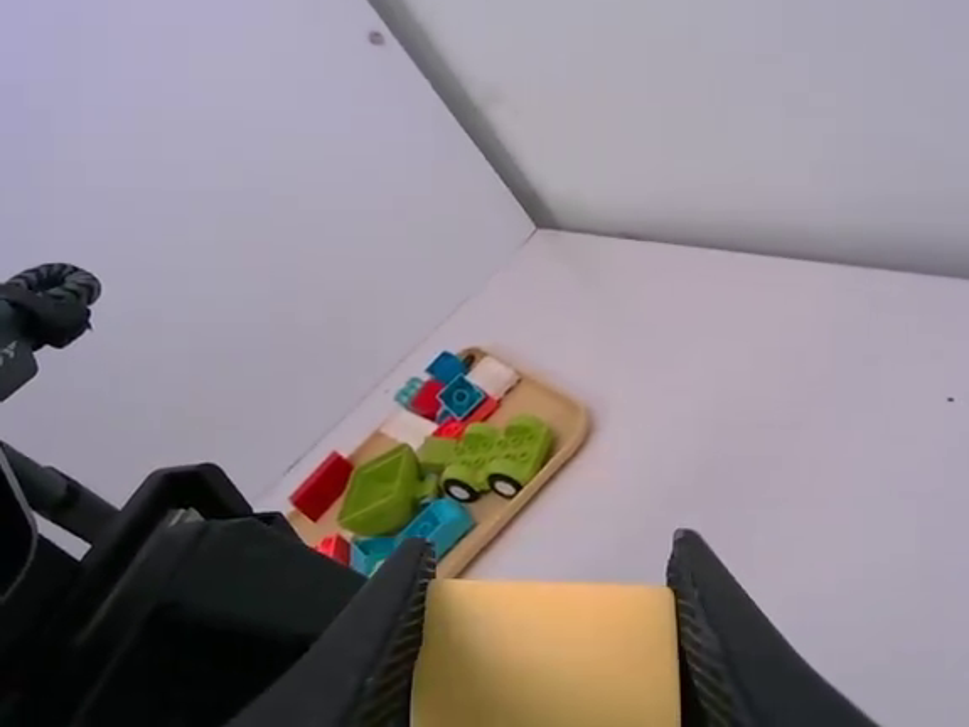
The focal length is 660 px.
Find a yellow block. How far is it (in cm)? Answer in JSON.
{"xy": [518, 655], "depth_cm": 8.0}
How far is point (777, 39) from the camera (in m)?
0.417
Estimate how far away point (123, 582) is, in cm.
11.4
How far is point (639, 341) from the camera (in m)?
0.563
